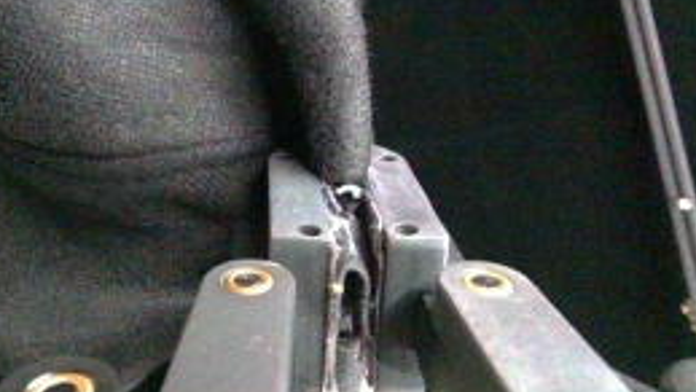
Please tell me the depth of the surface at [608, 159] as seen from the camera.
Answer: Approximately 47.5 inches
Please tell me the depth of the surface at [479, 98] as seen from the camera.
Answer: Approximately 51.3 inches
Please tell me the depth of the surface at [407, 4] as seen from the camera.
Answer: Approximately 52.7 inches
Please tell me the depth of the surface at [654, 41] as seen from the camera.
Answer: Approximately 44.0 inches
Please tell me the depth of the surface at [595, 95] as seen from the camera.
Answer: Approximately 47.3 inches
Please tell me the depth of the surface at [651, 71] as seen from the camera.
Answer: Approximately 44.6 inches
